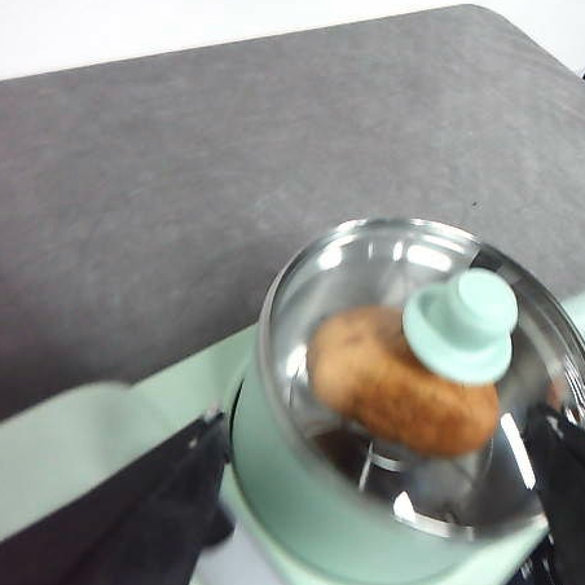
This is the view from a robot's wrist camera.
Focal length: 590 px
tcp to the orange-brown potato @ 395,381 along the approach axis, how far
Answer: 11.4cm
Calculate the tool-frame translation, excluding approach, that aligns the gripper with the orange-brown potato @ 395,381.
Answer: 0.6cm right, 5.5cm down
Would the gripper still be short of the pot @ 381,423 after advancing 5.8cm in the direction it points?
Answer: yes
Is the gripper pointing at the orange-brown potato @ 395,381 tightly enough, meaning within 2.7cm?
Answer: no
